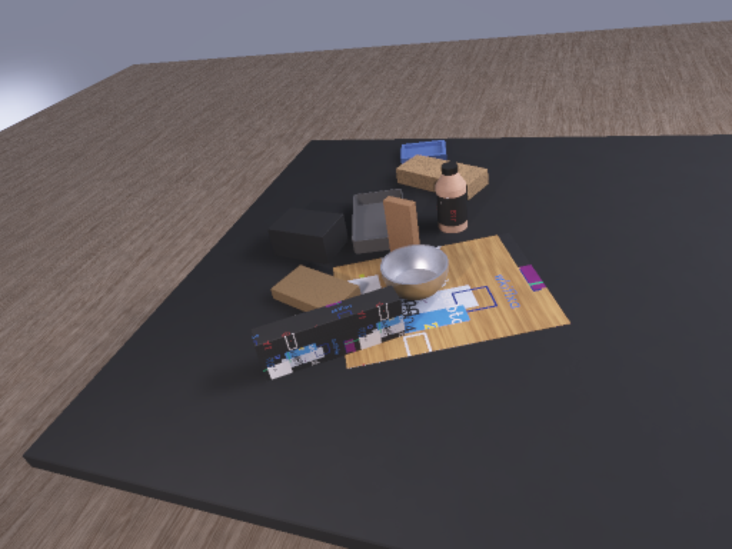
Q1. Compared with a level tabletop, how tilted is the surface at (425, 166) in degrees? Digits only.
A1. 1

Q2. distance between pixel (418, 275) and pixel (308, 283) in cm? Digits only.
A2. 18.9

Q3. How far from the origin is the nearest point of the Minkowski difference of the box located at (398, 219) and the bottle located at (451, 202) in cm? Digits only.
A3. 9.0

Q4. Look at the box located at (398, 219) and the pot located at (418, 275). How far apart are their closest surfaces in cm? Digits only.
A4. 1.0

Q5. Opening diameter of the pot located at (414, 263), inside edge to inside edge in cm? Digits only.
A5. 10.4

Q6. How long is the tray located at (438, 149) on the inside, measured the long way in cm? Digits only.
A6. 9.1

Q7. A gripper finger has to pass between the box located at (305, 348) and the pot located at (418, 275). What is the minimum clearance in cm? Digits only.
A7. 3.5

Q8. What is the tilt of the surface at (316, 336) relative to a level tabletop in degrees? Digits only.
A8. 90

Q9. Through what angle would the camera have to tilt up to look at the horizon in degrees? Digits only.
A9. 36

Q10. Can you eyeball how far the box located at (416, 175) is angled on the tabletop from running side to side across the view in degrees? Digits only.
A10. 41

